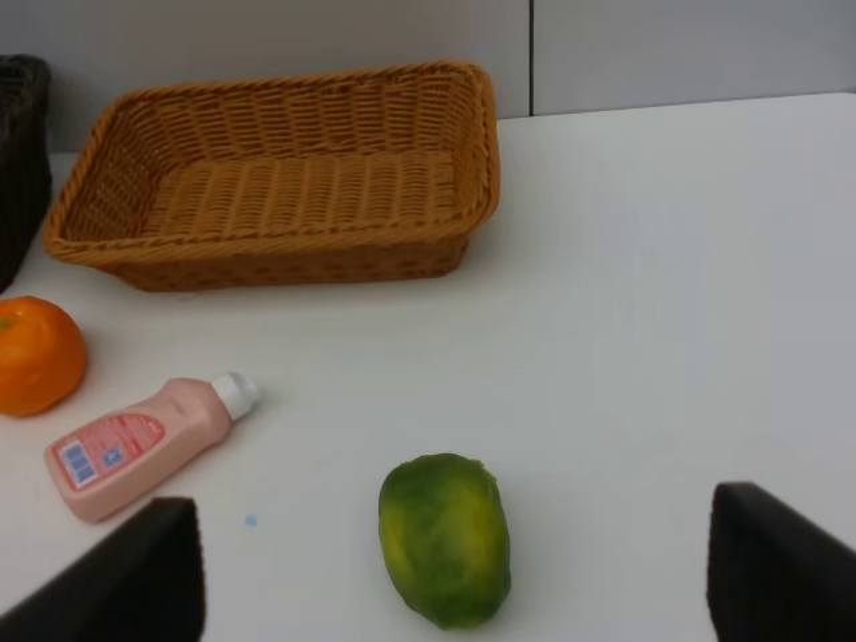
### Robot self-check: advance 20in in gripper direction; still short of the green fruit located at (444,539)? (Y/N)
N.

